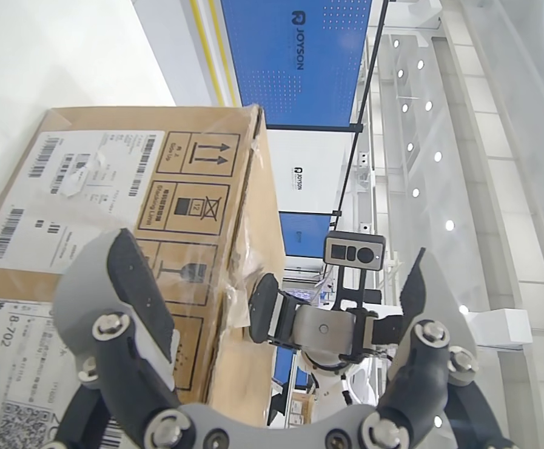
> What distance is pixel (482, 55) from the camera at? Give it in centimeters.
The camera is 496.6 centimeters from pixel (482, 55).
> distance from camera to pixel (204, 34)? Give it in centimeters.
It's about 196.3 centimeters away.
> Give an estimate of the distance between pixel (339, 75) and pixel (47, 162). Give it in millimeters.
approx 2336 millimeters
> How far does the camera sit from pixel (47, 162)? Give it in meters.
0.180 meters from the camera.
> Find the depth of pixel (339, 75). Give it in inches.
Around 85.1 inches.
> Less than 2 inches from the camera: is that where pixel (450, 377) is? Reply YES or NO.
NO
